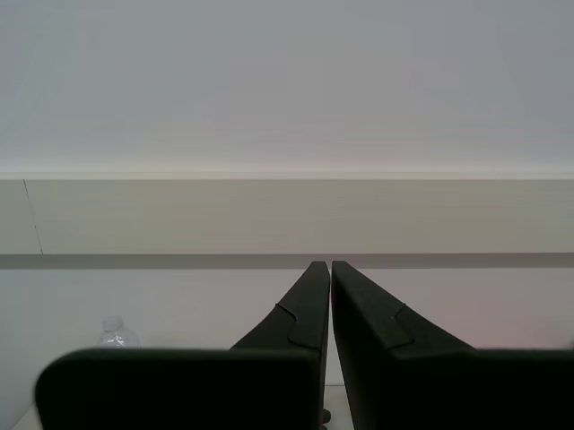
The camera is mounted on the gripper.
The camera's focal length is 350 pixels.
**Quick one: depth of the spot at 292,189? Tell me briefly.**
The spot at 292,189 sits 17.3 in from the camera.

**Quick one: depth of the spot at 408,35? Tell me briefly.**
The spot at 408,35 sits 15.7 in from the camera.

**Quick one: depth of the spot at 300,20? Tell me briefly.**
The spot at 300,20 sits 15.4 in from the camera.

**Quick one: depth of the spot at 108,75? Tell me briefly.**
The spot at 108,75 sits 16.0 in from the camera.

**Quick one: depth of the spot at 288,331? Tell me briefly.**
The spot at 288,331 sits 2.4 in from the camera.

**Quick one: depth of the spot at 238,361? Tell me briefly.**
The spot at 238,361 sits 1.3 in from the camera.

